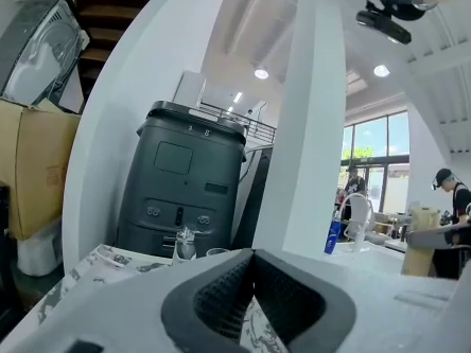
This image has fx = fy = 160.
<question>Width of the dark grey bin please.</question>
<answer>About 525 millimetres</answer>
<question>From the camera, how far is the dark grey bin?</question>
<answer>About 682 millimetres</answer>
